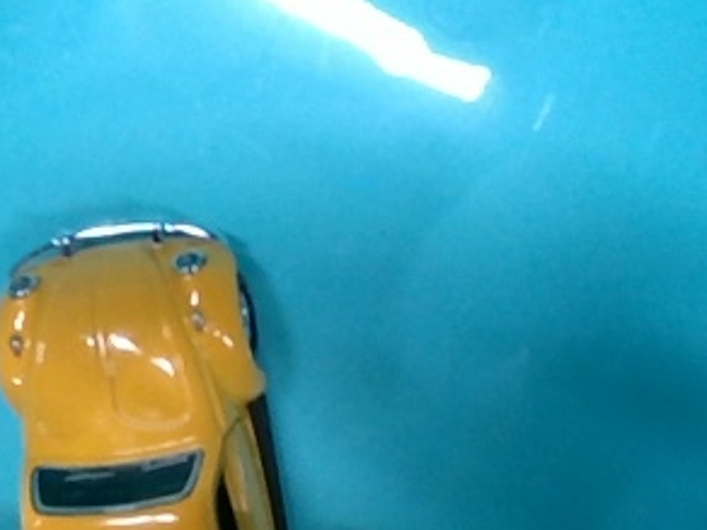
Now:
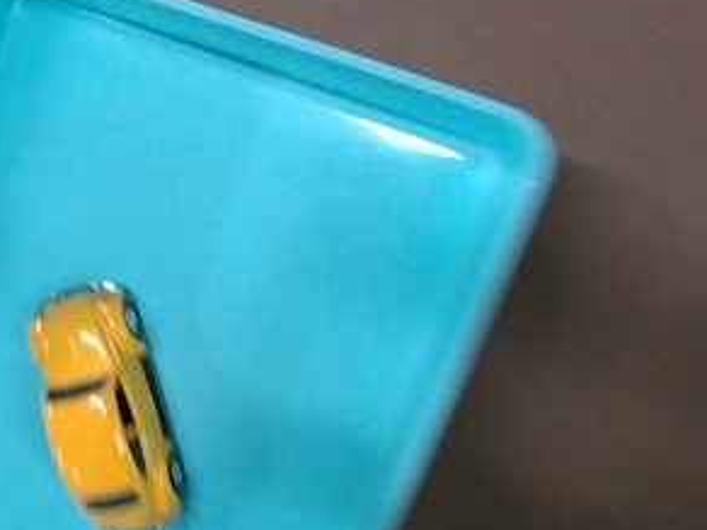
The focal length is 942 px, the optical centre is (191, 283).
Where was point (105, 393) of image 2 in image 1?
[189, 496]
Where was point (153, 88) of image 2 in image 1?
out of view
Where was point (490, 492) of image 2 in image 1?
out of view
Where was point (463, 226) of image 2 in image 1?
out of view
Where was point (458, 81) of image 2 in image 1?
out of view
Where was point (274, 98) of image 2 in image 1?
out of view
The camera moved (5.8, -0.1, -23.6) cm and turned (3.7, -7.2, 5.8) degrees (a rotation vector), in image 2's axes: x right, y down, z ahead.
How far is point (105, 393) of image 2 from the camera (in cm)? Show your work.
Match in image 1: (189, 496)
Lens distortion: small
Corrected for the turn = (189, 496) rotated by (-3.7, 7.2, -5.8) degrees = (334, 556)
Shift in x = 334 − 105 = 229 px
Pixels from centre = 334 − 191 = 143 px
Depth = (focal length × move right − pixels from centre × move ahead) / shift = (942 × 5.8 − 143 × (-23.6)) / 229 = (5463.6 − (-3374.8)) / 229 = 8838.4 / 229 = 38.6 cm
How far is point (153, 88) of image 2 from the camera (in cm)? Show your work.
Match in image 1: out of view, so can't triangulate
Estimated depth ≈ 40.1 cm
